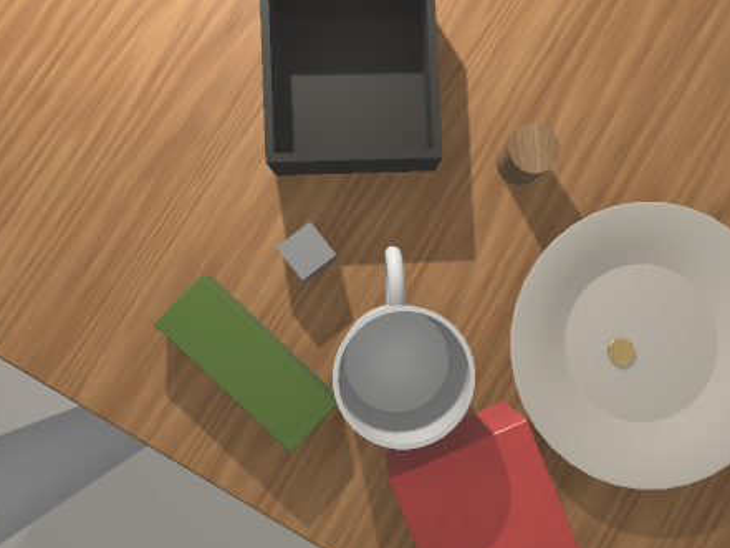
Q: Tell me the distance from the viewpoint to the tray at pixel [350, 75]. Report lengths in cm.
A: 45.0 centimetres
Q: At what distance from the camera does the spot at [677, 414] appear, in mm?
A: 438 millimetres
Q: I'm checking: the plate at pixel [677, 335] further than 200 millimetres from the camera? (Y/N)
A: Y
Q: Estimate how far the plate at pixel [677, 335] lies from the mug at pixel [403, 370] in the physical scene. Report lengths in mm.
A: 202 millimetres
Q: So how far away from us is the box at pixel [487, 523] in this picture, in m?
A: 0.372 metres
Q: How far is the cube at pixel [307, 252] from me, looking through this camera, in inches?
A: 16.6 inches
